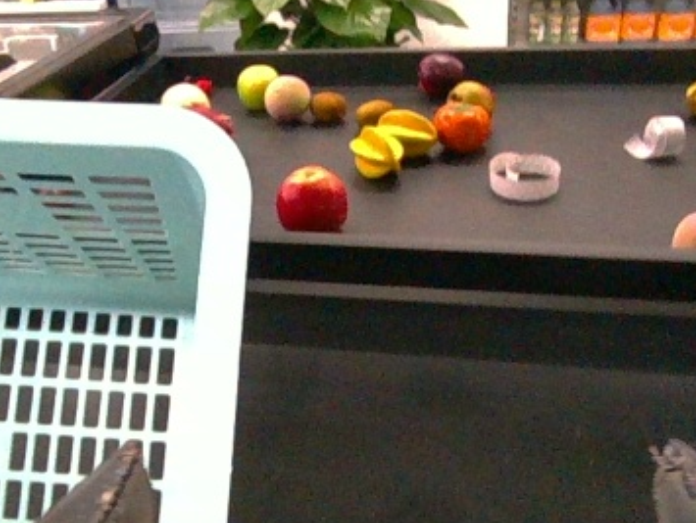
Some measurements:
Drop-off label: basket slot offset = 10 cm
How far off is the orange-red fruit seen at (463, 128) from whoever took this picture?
~125.2 cm.
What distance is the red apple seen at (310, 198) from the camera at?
~104.4 cm.
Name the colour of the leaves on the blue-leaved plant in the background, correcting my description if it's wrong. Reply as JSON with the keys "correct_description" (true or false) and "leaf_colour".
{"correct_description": false, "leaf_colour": "green"}
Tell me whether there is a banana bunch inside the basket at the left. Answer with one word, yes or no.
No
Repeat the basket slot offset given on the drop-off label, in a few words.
10 cm
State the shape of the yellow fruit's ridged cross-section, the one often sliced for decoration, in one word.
Star
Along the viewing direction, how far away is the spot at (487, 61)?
~150.8 cm.
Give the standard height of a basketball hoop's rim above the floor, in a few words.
10 feet (about 3.05 m)
